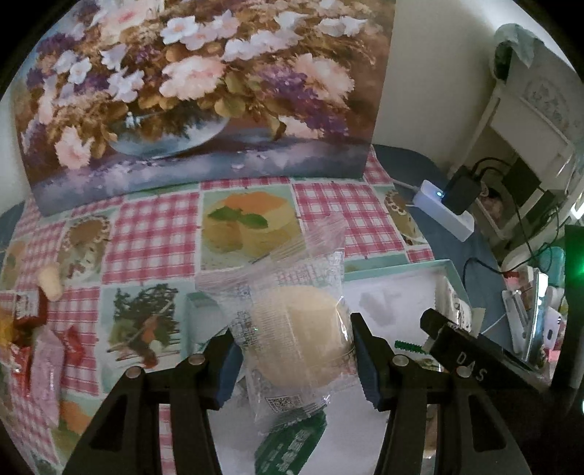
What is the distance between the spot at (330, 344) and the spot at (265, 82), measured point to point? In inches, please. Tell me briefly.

The spot at (330, 344) and the spot at (265, 82) are 10.7in apart.

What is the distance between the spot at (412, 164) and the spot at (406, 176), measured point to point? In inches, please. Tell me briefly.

The spot at (412, 164) and the spot at (406, 176) are 2.5in apart.

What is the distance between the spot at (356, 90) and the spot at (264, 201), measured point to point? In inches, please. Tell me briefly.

The spot at (356, 90) and the spot at (264, 201) are 7.6in apart.

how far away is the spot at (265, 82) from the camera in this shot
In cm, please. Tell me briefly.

The spot at (265, 82) is at a depth of 20.2cm.

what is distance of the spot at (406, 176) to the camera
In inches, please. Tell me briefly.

The spot at (406, 176) has a depth from the camera of 14.2in.

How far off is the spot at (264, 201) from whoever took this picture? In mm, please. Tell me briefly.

The depth of the spot at (264, 201) is 275mm.

